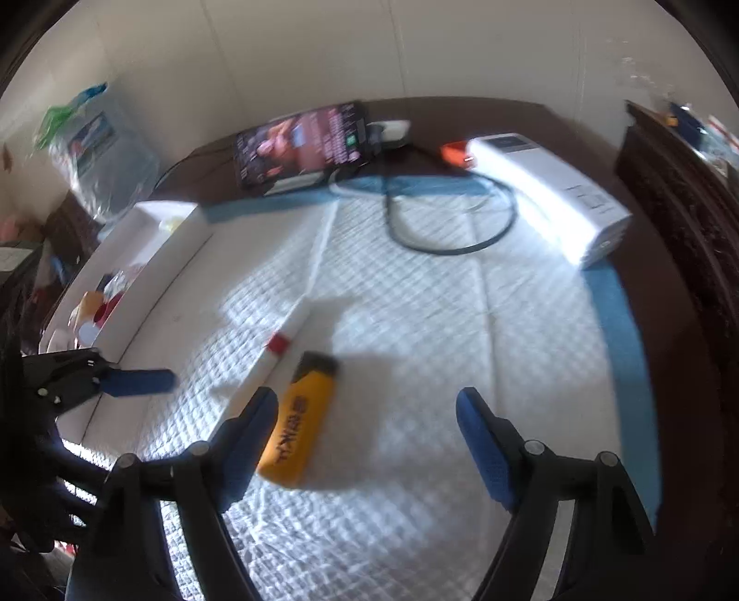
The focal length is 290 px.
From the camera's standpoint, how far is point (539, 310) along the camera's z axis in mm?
154

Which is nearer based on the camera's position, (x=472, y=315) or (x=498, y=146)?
(x=472, y=315)

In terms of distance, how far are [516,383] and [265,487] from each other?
0.146 meters

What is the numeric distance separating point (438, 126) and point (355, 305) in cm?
31.8

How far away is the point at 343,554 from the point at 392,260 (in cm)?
18.5

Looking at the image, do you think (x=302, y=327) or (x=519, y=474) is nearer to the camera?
(x=519, y=474)

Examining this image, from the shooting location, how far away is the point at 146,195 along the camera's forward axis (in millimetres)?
560

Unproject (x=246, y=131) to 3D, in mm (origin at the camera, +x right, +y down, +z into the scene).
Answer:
(-142, -210, 262)

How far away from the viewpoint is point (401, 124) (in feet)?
1.007

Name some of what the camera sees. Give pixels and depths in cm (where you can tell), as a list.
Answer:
- black cable [452,251]
- phone [300,144]: 26.0 cm
- white box [550,190]: 15.9 cm
- yellow lighter [298,416]: 13.5 cm
- marker [273,361]: 17.0 cm
- water dispenser [102,157]

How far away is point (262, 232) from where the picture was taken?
0.254m

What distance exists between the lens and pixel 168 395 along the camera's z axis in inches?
6.68

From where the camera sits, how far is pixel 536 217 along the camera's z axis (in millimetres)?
184

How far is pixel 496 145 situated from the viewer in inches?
7.93

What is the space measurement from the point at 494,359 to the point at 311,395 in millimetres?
100

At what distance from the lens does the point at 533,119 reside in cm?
33.2

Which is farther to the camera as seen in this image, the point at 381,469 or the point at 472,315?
the point at 472,315

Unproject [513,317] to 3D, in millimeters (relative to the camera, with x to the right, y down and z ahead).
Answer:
(88, 3, 155)
